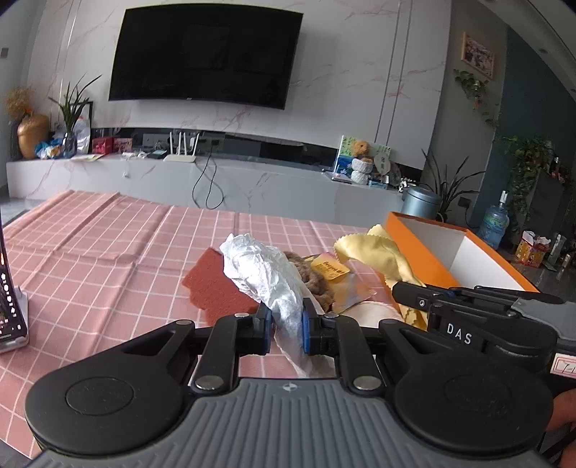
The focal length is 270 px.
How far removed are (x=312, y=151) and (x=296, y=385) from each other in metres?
1.80

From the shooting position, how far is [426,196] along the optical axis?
1.49 m

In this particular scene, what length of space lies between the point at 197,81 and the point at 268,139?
0.61 m

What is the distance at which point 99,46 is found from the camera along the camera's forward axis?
115.3 centimetres

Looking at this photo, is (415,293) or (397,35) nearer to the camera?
(415,293)

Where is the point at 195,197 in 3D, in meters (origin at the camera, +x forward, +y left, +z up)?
(1.524, 0.557, 0.248)

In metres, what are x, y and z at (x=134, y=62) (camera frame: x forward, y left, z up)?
(1.212, 0.980, 1.121)

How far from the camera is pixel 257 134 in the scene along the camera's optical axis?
1646mm

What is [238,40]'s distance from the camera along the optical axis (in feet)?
4.14

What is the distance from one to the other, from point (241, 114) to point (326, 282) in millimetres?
1523

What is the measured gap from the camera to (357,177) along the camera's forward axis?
1.71 m

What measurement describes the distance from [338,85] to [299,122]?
377 millimetres

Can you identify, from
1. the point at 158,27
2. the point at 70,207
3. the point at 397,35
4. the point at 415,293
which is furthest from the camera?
the point at 397,35

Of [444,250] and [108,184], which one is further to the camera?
[108,184]

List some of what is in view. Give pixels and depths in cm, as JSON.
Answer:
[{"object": "red cloth", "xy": [216, 284], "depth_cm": 30.3}, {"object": "pink checked tablecloth", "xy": [108, 252], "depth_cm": 38.0}, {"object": "yellow cloth", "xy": [378, 252], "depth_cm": 21.2}, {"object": "crumpled white tissue", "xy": [265, 277], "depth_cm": 13.6}]

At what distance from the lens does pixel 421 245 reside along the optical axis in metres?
0.34

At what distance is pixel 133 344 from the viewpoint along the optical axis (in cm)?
6.9

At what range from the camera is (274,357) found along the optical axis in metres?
0.28
